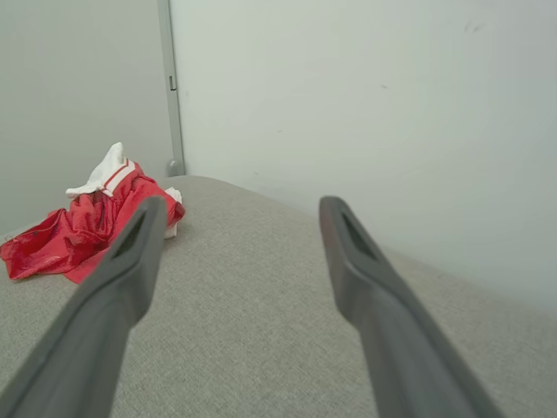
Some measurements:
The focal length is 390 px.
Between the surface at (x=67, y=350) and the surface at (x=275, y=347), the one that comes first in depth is the surface at (x=67, y=350).
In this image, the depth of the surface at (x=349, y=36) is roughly 0.609 m.
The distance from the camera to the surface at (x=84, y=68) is 0.751 m.
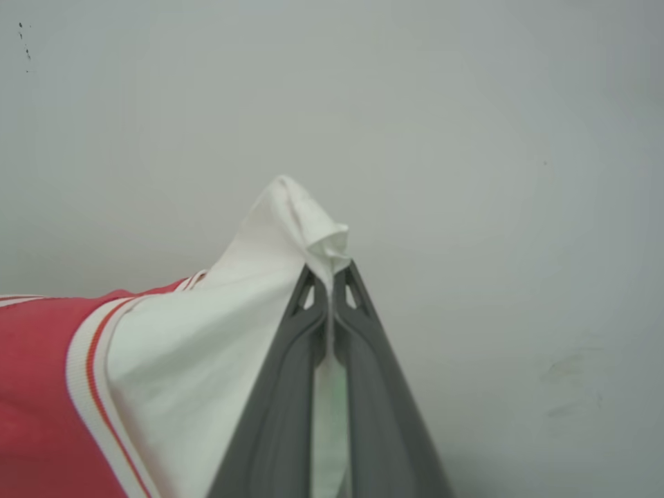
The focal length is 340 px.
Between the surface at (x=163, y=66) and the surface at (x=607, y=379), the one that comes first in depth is the surface at (x=163, y=66).
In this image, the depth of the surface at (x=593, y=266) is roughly 0.426 m.
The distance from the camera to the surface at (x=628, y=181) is 0.383 m.
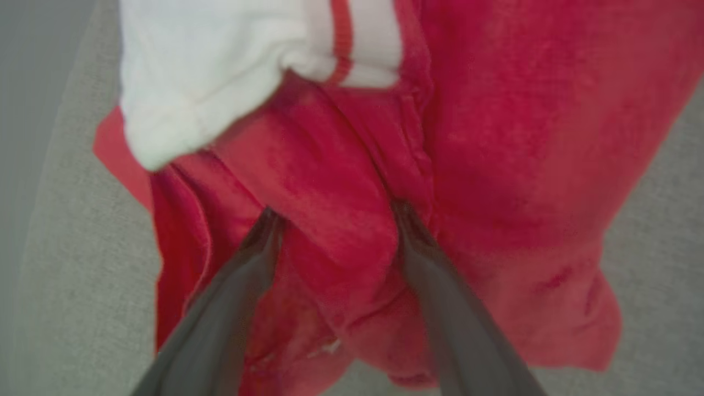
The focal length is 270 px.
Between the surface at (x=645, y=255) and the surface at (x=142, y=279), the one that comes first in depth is the surface at (x=645, y=255).
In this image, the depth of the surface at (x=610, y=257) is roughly 0.100 m.
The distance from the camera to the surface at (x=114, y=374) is 0.139 m.
